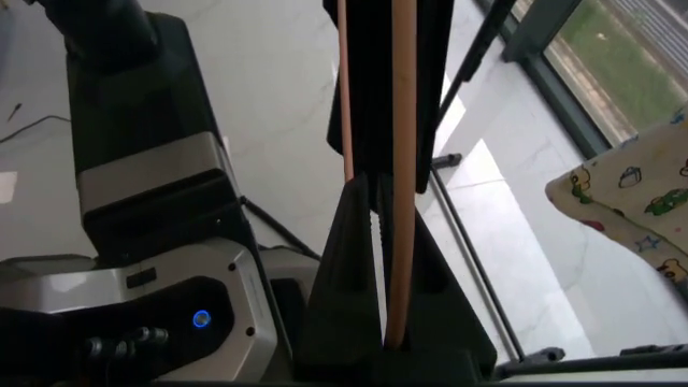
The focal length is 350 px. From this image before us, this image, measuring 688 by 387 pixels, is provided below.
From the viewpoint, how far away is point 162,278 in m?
0.339

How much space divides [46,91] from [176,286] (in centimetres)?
148.7

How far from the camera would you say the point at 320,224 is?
1231mm

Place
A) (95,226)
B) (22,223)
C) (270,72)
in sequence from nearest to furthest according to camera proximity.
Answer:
(95,226), (22,223), (270,72)

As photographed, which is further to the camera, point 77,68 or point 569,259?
point 569,259

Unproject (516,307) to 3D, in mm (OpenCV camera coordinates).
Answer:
(602, 409, 1207)

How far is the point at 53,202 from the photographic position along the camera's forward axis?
3.679 feet

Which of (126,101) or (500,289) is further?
(500,289)

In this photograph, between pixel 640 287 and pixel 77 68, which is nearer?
pixel 77 68

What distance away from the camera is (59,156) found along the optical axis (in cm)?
120.3

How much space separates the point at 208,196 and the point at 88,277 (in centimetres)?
13.1

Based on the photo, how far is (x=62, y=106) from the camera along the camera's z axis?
1308mm

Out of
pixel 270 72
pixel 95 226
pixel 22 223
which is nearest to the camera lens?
pixel 95 226

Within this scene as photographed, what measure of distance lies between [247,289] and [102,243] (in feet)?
0.552

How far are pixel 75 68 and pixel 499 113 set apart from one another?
5.413ft

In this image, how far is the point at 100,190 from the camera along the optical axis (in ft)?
1.193

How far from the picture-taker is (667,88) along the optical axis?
49.24 inches

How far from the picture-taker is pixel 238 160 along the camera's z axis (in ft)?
4.262

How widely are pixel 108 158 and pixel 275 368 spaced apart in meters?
0.290

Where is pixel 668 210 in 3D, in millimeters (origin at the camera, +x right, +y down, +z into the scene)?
(423, 26, 451)

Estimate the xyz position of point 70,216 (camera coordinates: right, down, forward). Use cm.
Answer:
(-87.9, 8.4, 110.2)

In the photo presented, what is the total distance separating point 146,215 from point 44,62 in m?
1.563

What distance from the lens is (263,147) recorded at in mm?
1343
